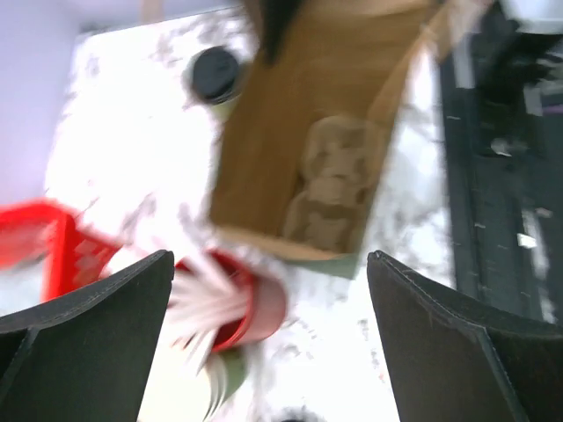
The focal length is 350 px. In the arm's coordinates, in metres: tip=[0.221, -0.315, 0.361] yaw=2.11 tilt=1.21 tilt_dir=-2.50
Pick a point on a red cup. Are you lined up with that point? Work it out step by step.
Red cup: at (255, 309)
Spot straight below the gripper: (346, 307)
Error right in the picture ≈ -0.083 m
Error up in the picture ≈ -0.009 m
Picture right, in the arm's axes = (cos(yaw), sin(yaw)) = (cos(2.11), sin(2.11)) = (-0.513, 0.858)
Picture up, in the arm's axes = (-sin(yaw), cos(yaw)) = (-0.858, -0.513)
Move = error right * picture right + error up * picture up = -0.083 * (-0.513, 0.858) + (-0.009) * (-0.858, -0.513) = (0.050, -0.067) m
Goal = tip + move = (0.221, -0.315) + (0.050, -0.067) = (0.271, -0.382) m
Length of the move = sqrt(0.050^2 + (-0.067)^2) = 0.084 m
Lined up (within 0.02 m)? 0.084 >= 0.02, so no
